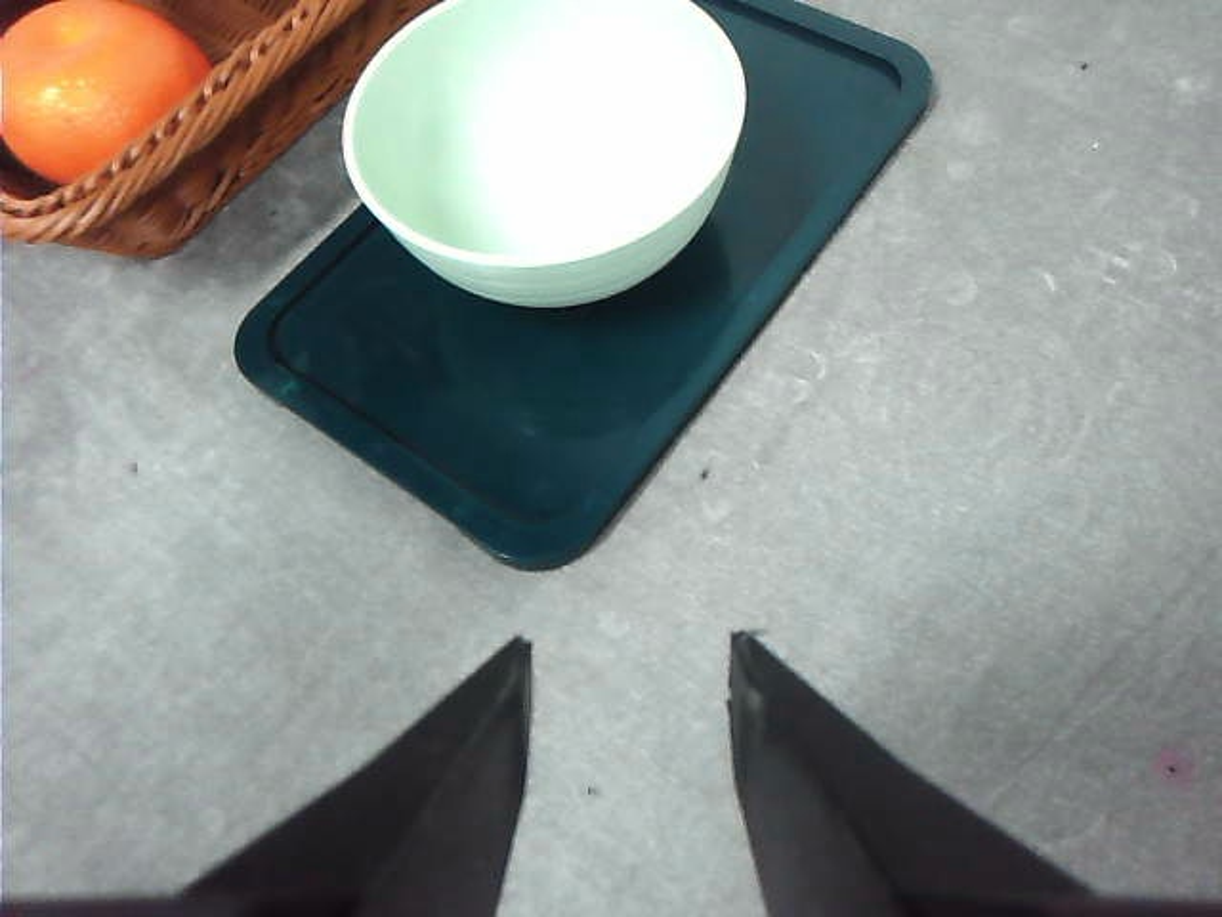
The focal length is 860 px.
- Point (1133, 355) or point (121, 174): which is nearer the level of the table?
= point (1133, 355)
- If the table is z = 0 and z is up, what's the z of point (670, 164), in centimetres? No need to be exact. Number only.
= 2
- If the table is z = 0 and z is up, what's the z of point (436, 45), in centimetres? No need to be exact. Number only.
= 6
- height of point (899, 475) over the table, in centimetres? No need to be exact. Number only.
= 0
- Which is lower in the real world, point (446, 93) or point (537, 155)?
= point (537, 155)
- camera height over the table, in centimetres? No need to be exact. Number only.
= 27
